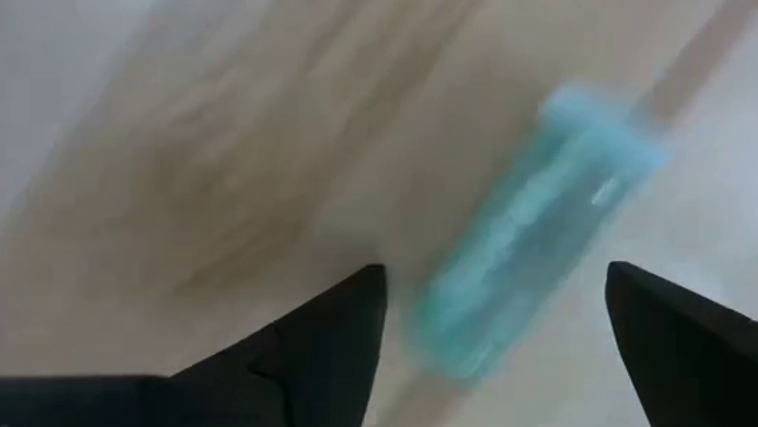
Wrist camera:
Prompt: For a straight-on approach to the toppled teal bottle at 591,156, what lateral and vertical repositioning does the gripper need first? Use a full sentence.
Response: Before approaching the toppled teal bottle at 591,156, the arm must first move 23 mm right and 28 mm up.

Prompt: Along the approach vector, what's the offset from the TCP to the toppled teal bottle at 591,156? Use a full sentence.
Response: In the pointing direction, the distance still to close between the jaws and the toppled teal bottle at 591,156 is 9 mm.

